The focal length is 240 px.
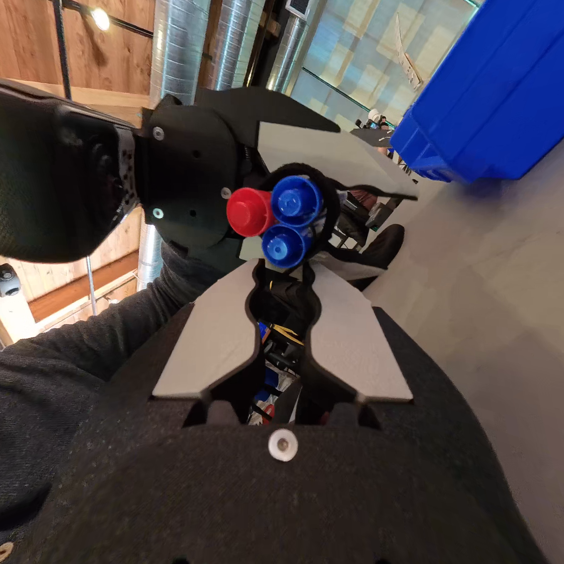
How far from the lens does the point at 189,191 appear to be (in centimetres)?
13.2

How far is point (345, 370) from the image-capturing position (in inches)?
2.70

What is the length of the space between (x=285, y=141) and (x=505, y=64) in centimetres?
17.0

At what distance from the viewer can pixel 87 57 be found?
211.9 centimetres

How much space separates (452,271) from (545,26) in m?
0.160

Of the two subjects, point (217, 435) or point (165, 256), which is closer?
point (217, 435)

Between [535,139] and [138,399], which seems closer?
[138,399]

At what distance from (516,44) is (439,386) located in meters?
0.230

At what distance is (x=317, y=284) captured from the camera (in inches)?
4.11

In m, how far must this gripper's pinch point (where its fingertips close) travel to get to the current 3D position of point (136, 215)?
4.344

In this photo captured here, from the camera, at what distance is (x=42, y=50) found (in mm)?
1843

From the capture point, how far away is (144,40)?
2437mm

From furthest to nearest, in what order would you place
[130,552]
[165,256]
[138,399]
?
[165,256]
[138,399]
[130,552]

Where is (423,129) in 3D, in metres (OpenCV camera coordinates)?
(0.110, -0.119, 0.183)

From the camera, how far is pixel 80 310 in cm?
373.4

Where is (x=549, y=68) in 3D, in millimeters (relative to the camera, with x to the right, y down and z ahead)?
(175, -140, 155)

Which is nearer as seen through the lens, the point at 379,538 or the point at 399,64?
the point at 379,538

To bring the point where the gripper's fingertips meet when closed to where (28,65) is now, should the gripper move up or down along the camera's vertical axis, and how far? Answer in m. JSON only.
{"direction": "up", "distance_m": 1.652}

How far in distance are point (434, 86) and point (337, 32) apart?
5.259 m

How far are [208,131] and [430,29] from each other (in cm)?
527.6

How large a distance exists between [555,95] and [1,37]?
9.906ft

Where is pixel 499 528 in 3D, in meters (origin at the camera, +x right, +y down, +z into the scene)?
(0.039, 0.044, 0.043)

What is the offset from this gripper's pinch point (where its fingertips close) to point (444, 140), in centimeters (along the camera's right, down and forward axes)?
(12.6, -9.9, 4.1)

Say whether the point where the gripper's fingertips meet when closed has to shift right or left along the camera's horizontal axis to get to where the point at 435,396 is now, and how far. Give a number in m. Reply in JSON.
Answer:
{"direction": "right", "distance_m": 0.040}

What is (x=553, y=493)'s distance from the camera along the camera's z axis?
0.074 meters

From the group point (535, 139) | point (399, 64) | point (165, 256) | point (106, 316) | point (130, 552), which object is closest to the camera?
point (130, 552)

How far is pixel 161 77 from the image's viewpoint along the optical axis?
2257 millimetres
